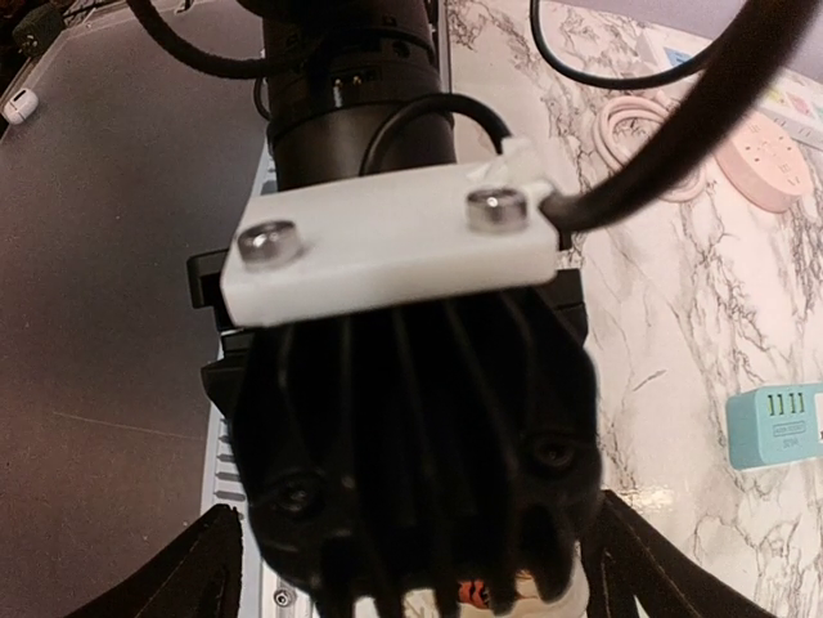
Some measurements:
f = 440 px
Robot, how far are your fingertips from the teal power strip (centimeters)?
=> roughly 24.9cm
